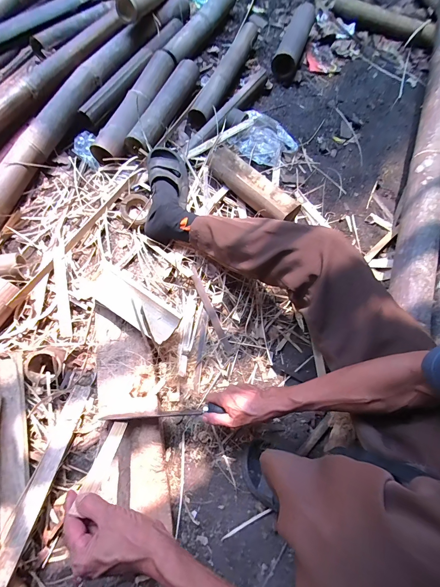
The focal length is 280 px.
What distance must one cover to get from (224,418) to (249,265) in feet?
0.984

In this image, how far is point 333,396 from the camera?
1.387ft

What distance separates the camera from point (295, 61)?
0.991 m

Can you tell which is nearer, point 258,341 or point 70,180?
point 258,341

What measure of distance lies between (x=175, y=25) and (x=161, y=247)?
0.928 metres

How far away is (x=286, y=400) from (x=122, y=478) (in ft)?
1.176

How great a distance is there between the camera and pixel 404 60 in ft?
3.609

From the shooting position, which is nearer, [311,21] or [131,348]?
[131,348]

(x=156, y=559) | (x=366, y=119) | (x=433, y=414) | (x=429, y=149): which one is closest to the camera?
(x=156, y=559)

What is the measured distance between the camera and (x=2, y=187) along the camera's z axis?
725mm

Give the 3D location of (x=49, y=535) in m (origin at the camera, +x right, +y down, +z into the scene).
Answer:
(-0.328, 0.464, 0.532)

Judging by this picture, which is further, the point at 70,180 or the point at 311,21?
the point at 311,21

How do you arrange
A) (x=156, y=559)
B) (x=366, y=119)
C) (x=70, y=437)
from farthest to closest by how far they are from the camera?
(x=366, y=119) → (x=70, y=437) → (x=156, y=559)

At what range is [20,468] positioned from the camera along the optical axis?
0.556 m

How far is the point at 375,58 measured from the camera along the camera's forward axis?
1.138 metres

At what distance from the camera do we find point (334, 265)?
0.455 metres

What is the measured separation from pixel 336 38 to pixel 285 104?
1.639ft

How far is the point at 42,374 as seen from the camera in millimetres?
613

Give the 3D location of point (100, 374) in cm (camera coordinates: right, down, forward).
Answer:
(-25.2, 17.2, 58.8)

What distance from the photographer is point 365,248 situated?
0.789 meters

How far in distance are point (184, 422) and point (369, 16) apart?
5.675ft

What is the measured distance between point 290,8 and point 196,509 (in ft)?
6.020

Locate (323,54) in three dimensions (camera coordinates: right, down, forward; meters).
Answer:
(0.408, -0.942, 1.094)
